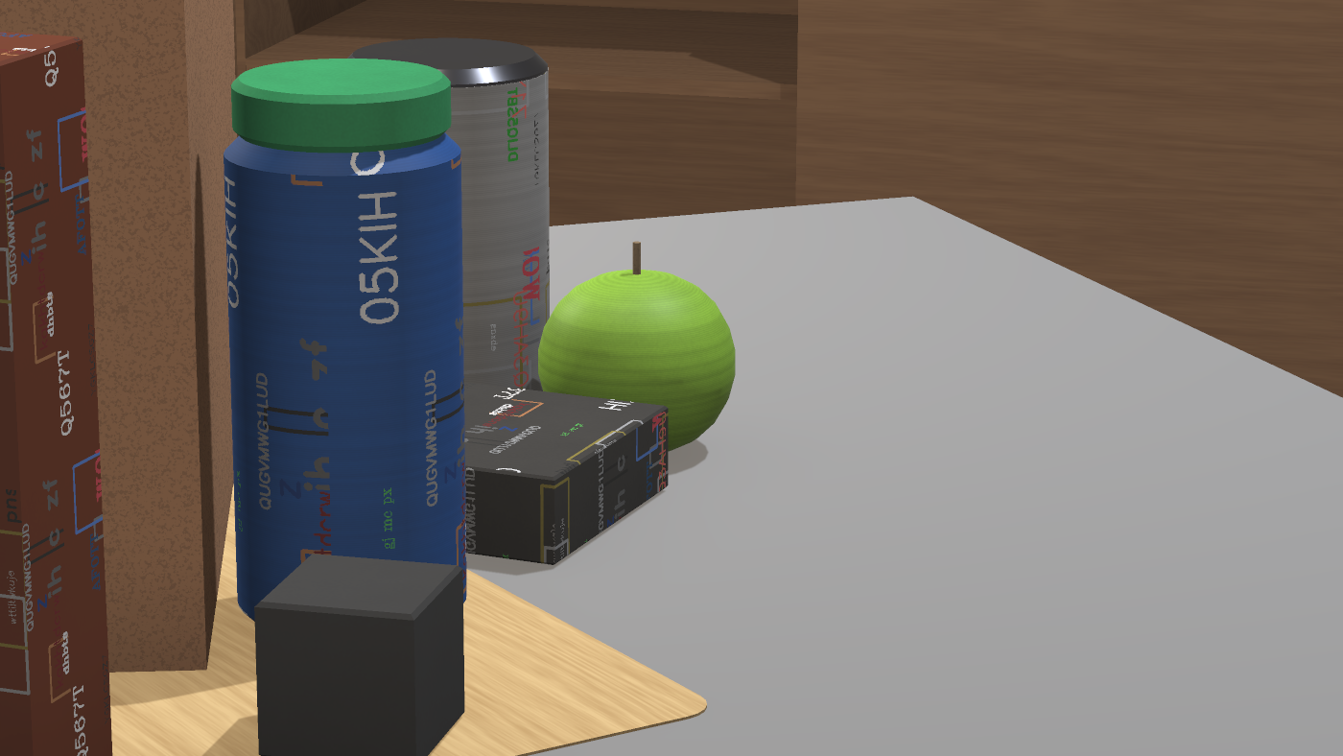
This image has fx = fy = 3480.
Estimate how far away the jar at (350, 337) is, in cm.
90.7
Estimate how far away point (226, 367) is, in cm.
104.1
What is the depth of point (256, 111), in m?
0.891
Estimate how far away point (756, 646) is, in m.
0.930
